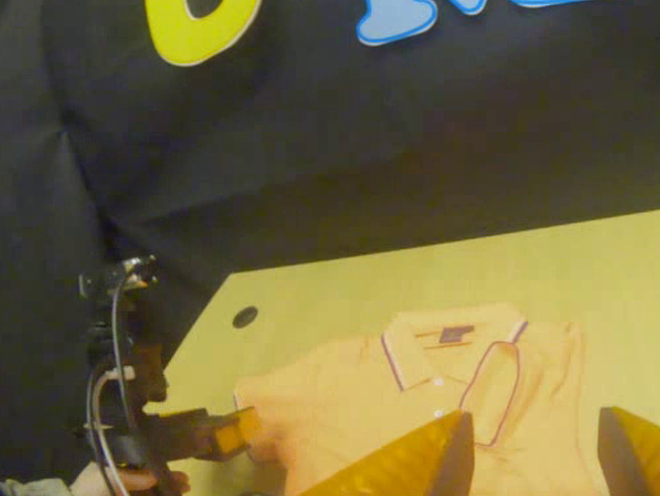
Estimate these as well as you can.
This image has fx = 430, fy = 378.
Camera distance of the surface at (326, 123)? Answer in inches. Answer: Roughly 24.7 inches from the viewpoint.
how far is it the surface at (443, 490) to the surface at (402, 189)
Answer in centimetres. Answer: I'd say 58.9 centimetres.
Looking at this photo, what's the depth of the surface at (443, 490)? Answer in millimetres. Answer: The depth is 97 millimetres.
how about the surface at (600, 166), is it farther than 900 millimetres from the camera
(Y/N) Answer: N.
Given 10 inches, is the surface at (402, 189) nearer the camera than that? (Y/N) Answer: N.
